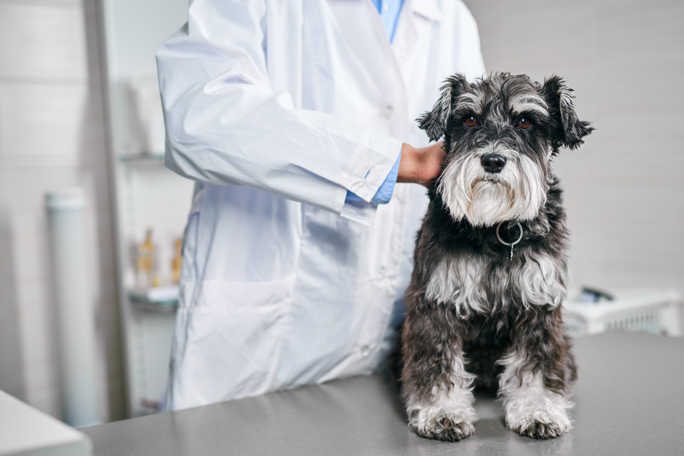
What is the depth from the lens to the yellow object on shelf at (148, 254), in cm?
253.3
